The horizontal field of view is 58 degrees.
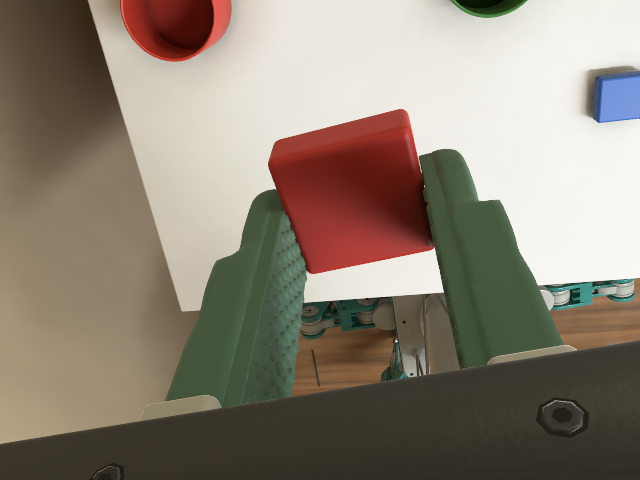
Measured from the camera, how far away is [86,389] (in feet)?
2.878

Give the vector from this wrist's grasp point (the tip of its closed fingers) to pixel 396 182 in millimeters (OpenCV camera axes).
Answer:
(7, -3, -20)

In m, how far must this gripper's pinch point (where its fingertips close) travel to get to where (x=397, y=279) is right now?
0.394

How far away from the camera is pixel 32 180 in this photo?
79.2 centimetres

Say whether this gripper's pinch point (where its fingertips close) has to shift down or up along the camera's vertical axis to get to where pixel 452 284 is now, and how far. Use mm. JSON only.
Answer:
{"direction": "down", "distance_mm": 17}

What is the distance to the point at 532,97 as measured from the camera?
452 mm

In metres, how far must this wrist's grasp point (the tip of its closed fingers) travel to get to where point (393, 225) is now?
0.016

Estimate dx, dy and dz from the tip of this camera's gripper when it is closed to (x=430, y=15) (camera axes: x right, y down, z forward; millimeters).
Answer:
(72, -159, 279)

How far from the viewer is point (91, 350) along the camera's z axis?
35.44 inches

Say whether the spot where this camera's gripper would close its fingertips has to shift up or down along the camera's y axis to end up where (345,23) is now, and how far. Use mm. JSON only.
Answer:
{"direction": "up", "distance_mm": 156}

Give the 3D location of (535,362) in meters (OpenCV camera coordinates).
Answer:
(0.023, 0.013, 0.063)

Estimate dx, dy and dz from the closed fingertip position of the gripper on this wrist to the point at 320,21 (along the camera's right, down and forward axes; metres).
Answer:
(-0.010, -0.158, 0.288)

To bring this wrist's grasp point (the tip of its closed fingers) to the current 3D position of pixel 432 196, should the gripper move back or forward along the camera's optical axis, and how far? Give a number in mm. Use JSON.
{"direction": "back", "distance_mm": 28}

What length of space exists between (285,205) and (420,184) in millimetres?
32

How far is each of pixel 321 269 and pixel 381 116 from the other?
4.1cm

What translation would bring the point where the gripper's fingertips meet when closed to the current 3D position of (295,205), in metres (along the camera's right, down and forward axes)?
(-0.017, 0.002, -0.015)

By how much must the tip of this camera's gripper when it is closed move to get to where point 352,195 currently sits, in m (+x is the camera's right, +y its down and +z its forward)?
(-0.003, -0.001, -0.017)

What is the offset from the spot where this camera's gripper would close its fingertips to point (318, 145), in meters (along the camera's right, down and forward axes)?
(-0.011, -0.012, -0.021)

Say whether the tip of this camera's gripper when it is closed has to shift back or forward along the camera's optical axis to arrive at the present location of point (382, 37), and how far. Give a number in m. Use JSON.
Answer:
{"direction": "forward", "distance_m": 0.289}

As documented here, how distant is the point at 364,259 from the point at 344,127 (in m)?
0.033
